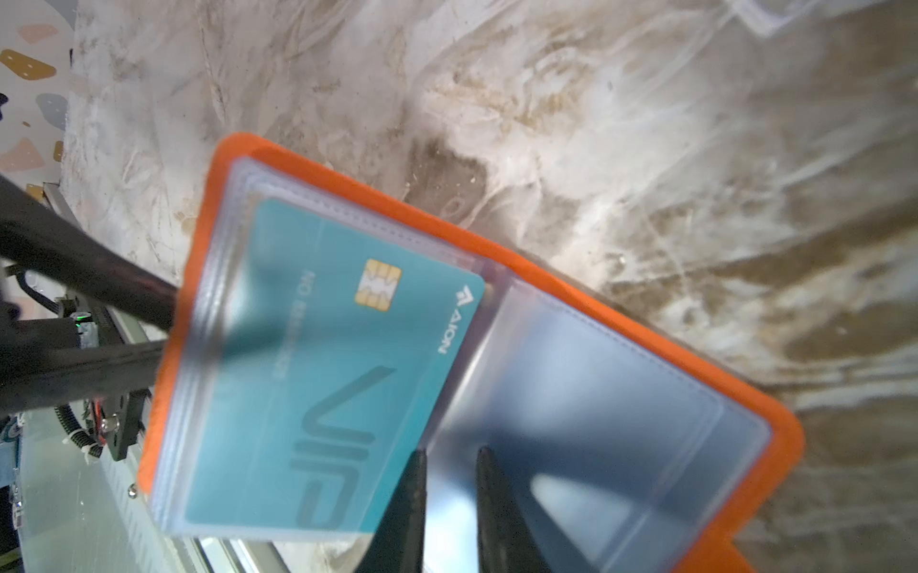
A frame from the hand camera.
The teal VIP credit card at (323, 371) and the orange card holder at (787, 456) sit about 4 inches from each other.
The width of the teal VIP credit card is 2 inches.
